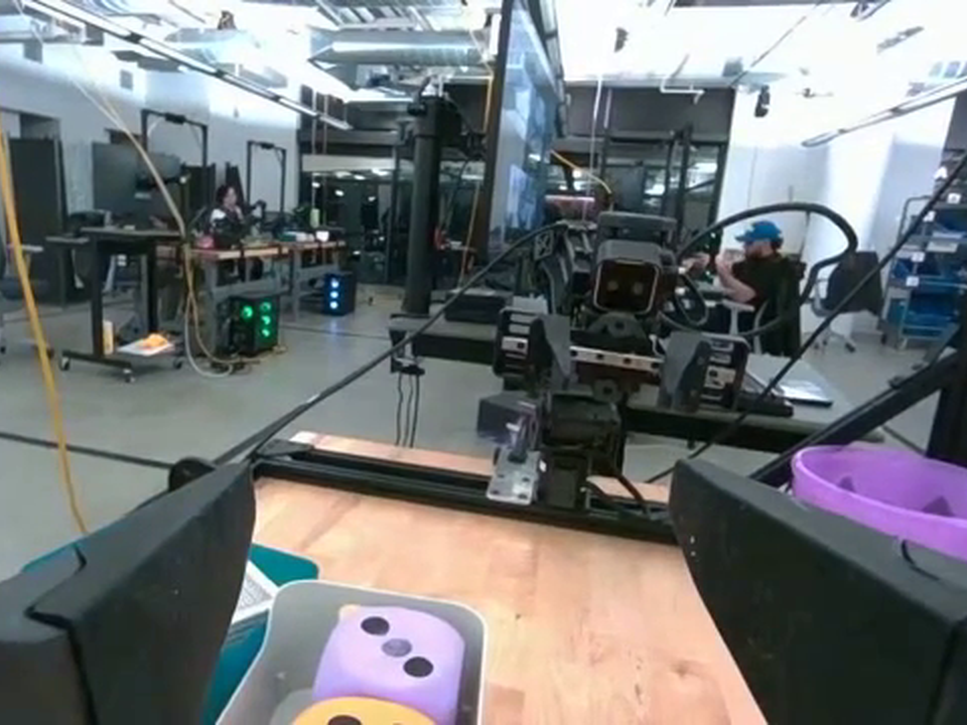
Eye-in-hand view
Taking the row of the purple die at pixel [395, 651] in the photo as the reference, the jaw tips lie above it.
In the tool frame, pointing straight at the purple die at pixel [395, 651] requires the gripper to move down.
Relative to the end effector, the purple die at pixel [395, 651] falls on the left.
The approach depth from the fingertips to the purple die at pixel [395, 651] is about 0.197 m.
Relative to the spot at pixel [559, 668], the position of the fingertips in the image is higher.
